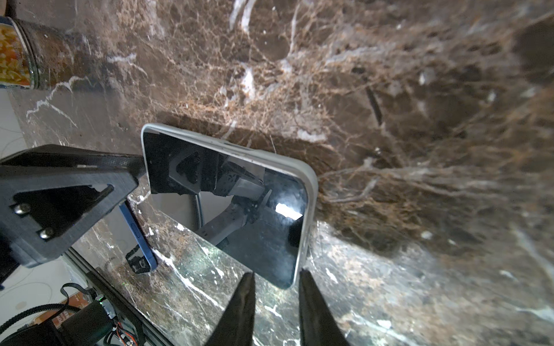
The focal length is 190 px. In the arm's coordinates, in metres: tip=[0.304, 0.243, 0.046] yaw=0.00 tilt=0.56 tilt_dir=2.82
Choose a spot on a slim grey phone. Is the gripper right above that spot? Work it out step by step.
Slim grey phone: at (239, 193)
Where the gripper would land: (294, 253)
Offset right in the image ≈ -0.038 m
Offset up in the image ≈ 0.028 m
Image right, in the arm's axes = (cos(yaw), sin(yaw)) = (cos(0.00), sin(0.00)) = (1.000, 0.000)
Image up, in the arm's axes = (-sin(yaw), cos(yaw)) = (0.000, 1.000)
Move = offset right × image right + offset up × image up = -0.038 × (1.000, 0.000) + 0.028 × (0.000, 1.000) = (-0.038, 0.028) m
New position = tip + move = (0.304, 0.243) + (-0.038, 0.028) = (0.266, 0.271) m
Distance to move = √((-0.038)² + 0.028²) = 0.047 m
Lined up (within 0.02 m)? 0.047 ≥ 0.02, so no
